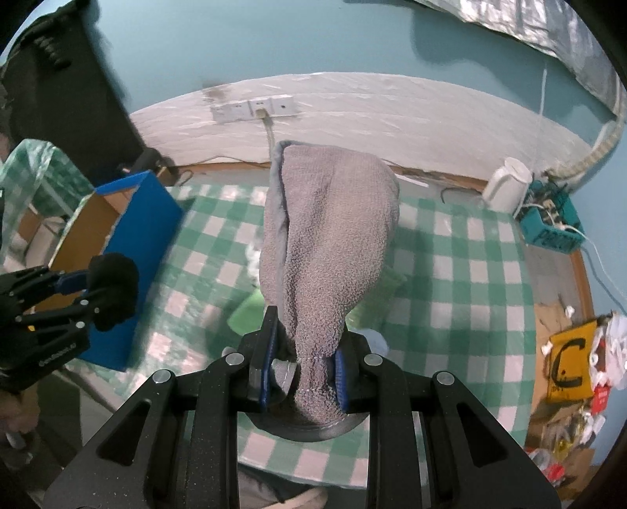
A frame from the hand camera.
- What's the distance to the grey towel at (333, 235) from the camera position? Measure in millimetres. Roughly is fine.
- 108 millimeters.
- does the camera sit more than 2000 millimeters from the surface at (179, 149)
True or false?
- False.
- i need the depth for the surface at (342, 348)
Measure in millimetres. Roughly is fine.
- 86 millimeters.
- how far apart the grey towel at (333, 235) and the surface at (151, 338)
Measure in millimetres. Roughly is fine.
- 325 millimeters.
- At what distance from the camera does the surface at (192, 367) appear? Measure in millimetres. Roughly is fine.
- 273 millimeters.
